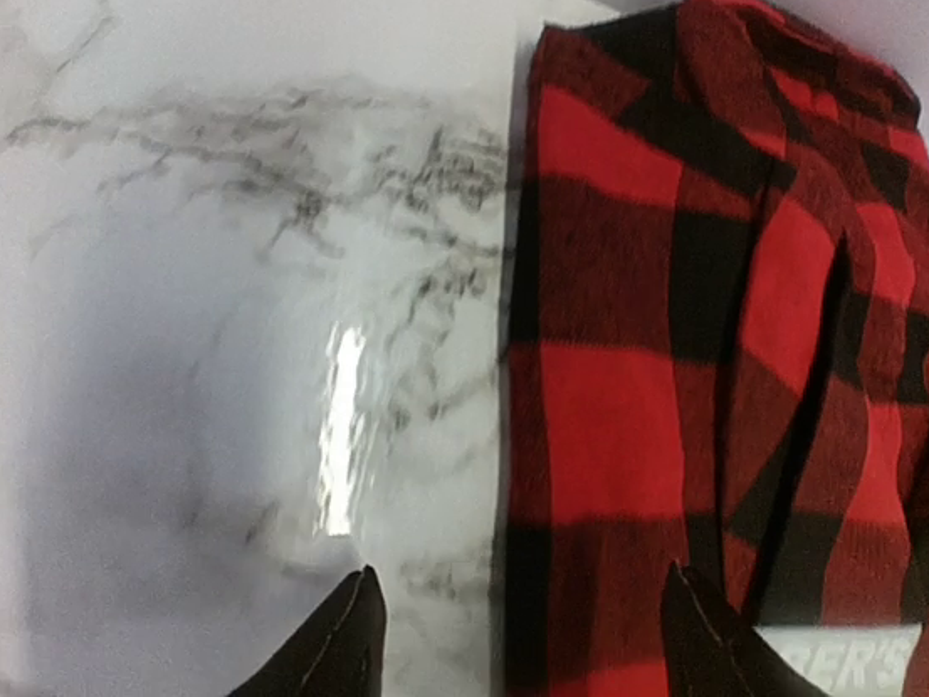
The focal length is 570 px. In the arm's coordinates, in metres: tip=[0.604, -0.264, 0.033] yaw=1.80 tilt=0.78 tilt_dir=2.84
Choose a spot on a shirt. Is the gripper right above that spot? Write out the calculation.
Shirt: pixel (726, 313)
Going straight down, the gripper lands at: (479, 574)
Error right in the image ≈ 0.055 m
Error up in the image ≈ 0.057 m
Image right, in the arm's axes = (cos(yaw), sin(yaw)) = (cos(1.80), sin(1.80)) = (-0.227, 0.974)
Image up, in the arm's axes = (-sin(yaw), cos(yaw)) = (-0.974, -0.227)
Move = error right × image right + error up × image up = 0.055 × (-0.227, 0.974) + 0.057 × (-0.974, -0.227) = (-0.068, 0.041) m
Goal = tip + move = (0.604, -0.264) + (-0.068, 0.041) = (0.536, -0.223) m
Distance to move = √((-0.068)² + 0.041²) = 0.079 m
Lined up (within 0.02 m)? 0.079 ≥ 0.02, so no
